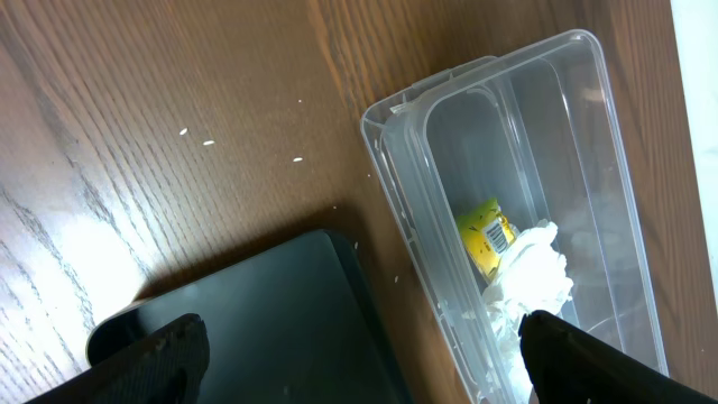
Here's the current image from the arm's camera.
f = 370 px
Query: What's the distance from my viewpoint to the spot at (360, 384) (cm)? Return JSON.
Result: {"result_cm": 33.3}
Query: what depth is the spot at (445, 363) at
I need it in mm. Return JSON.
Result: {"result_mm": 356}
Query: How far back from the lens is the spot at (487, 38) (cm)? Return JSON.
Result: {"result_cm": 31.9}
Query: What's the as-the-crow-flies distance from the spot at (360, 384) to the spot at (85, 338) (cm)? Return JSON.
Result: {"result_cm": 22.5}
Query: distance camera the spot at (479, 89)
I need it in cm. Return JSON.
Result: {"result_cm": 32.0}
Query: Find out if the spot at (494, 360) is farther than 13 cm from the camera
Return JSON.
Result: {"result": true}
